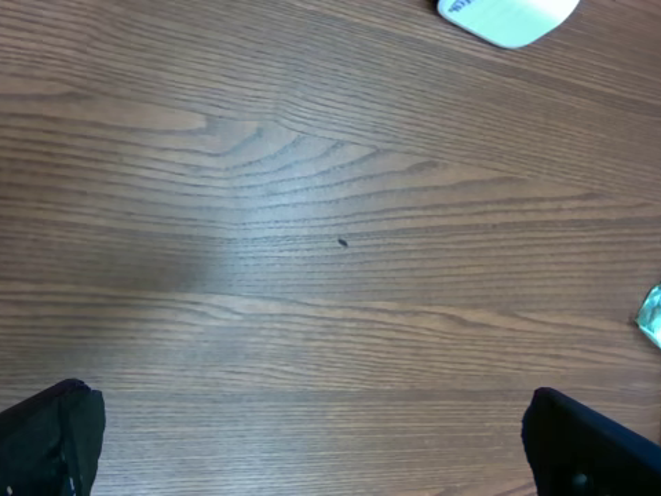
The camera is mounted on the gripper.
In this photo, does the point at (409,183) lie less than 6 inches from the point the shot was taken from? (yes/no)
no
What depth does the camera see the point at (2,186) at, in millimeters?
261 millimeters
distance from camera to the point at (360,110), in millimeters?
342 millimeters
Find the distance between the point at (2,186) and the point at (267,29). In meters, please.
0.20 meters
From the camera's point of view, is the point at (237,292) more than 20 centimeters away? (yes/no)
yes
